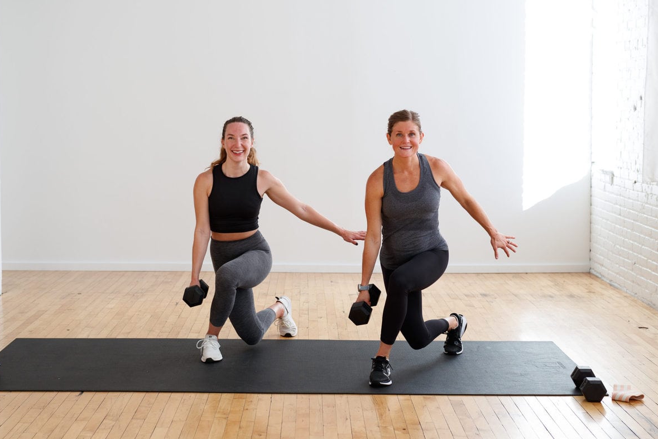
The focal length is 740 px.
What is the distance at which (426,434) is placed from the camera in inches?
117

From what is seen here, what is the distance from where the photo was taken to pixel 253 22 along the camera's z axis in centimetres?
627

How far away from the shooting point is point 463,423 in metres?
3.09

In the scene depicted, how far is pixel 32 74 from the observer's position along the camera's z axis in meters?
6.33

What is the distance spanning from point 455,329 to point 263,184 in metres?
1.31

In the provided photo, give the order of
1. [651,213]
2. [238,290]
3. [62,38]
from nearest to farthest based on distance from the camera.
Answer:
1. [238,290]
2. [651,213]
3. [62,38]

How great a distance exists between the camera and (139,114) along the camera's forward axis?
6358 millimetres

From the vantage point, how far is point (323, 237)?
6508 mm

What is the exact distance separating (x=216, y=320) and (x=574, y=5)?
4295 mm

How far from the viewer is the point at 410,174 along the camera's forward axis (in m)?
3.67

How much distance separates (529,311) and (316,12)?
3064mm

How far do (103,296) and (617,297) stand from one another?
3.79 m

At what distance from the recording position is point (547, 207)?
21.1 ft

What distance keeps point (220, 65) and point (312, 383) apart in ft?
11.8

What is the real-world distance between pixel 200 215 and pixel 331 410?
1.33 m

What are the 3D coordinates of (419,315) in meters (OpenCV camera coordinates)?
(0.45, 0.48, 3.68)

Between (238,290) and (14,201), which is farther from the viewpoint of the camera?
(14,201)

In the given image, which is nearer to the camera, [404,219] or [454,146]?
[404,219]

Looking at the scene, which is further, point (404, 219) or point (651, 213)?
point (651, 213)

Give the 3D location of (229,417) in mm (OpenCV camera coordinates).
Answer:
(-423, 842, 3141)

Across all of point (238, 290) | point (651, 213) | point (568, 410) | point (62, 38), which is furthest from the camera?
point (62, 38)

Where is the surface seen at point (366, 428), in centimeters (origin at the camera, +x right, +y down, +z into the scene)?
(16, 86, 303)

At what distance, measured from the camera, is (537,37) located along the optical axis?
6.28 meters
